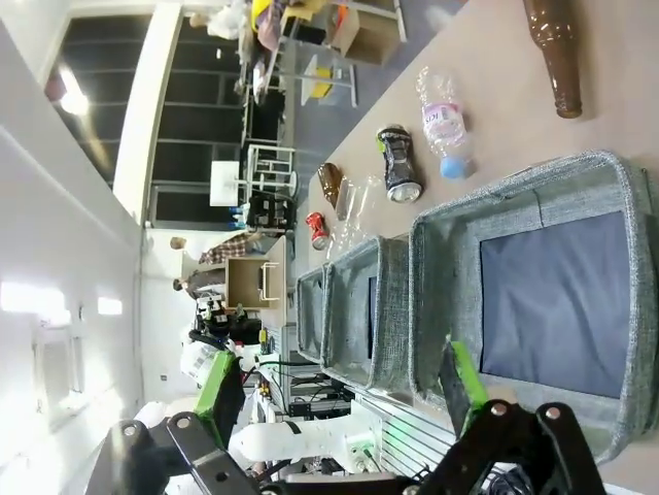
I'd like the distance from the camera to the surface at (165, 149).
5.55 m
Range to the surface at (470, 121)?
0.46 m
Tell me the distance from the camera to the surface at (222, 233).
5.70 m
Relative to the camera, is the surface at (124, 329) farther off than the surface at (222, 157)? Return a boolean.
false
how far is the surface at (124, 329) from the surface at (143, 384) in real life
1.18 m
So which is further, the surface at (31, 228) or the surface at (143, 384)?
the surface at (143, 384)
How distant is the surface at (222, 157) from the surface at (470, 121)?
5.86 m
